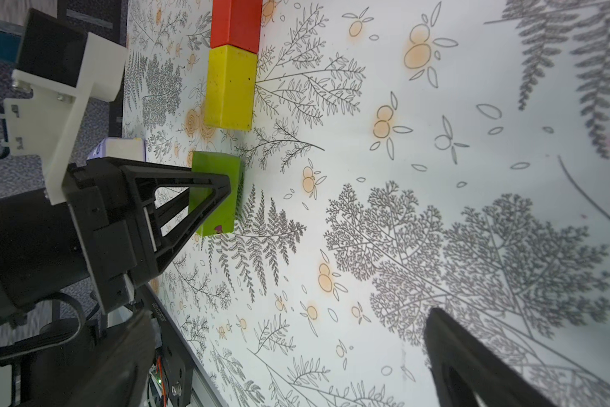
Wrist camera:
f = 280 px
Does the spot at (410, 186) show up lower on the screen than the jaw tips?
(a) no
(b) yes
(a) no
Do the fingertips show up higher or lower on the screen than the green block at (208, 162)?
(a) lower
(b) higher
(a) lower
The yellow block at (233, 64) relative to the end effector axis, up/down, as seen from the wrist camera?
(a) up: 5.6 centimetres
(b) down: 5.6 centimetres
(a) up: 5.6 centimetres
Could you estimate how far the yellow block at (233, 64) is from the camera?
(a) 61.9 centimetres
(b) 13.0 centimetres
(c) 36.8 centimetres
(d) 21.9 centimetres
(d) 21.9 centimetres
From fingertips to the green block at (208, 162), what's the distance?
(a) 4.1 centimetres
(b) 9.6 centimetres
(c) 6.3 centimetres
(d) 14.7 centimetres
(d) 14.7 centimetres
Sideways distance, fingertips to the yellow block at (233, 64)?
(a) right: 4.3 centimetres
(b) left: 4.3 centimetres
(b) left: 4.3 centimetres
